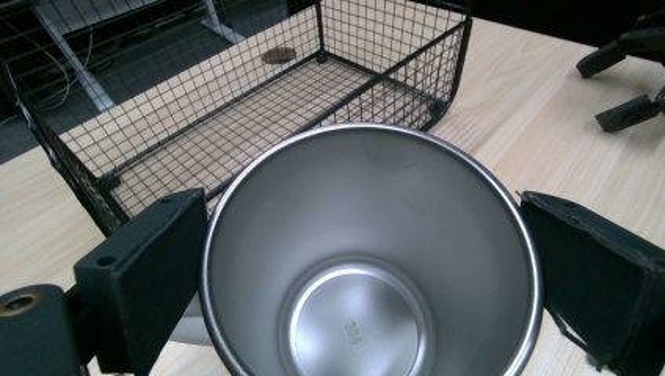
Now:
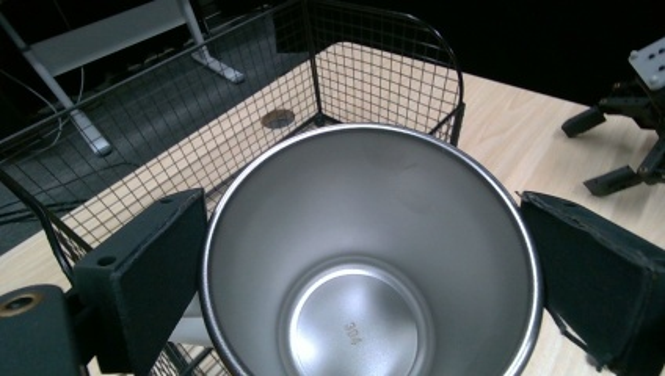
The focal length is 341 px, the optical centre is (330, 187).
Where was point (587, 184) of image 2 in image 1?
[599, 117]
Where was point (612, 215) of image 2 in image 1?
[622, 151]
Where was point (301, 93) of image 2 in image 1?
[304, 33]
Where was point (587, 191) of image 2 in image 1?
[598, 127]
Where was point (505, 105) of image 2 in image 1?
[518, 48]
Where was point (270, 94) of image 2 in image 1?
[273, 35]
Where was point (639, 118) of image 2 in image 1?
[661, 52]
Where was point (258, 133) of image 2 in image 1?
[257, 71]
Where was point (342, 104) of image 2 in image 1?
[345, 43]
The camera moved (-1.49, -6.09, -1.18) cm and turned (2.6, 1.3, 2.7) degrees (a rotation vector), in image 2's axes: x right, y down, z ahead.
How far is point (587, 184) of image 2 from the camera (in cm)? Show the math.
Match in image 1: (599, 117)
Lens distortion: small
Corrected for the turn = (599, 117) rotated by (-2.6, -1.3, -2.7) degrees = (581, 122)
Disparity in y = 122 - 184 = -62 px
Pixels from centre = 122 - 187 = -65 px
Depth = (focal length * move down - pixels from centre * move ahead) / disparity = (341 * (-6.09) - (-65) * (-1.18)) / (-62) = (-2076.69 - 76.7) / (-62) = -2153.39 / (-62) = 34.7 cm
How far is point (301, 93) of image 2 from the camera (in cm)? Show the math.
Match in image 1: (304, 33)
Lens distortion: small
Corrected for the turn = (304, 33) rotated by (-2.6, -1.3, -2.7) degrees = (290, 52)
Disparity in y = 52 - 93 = -41 px
Pixels from centre = 52 - 187 = -135 px
Depth = (focal length * move down - pixels from centre * move ahead) / disparity = (341 * (-6.09) - (-135) * (-1.18)) / (-41) = (-2076.69 - 159.3) / (-41) = -2235.99 / (-41) = 54.5 cm
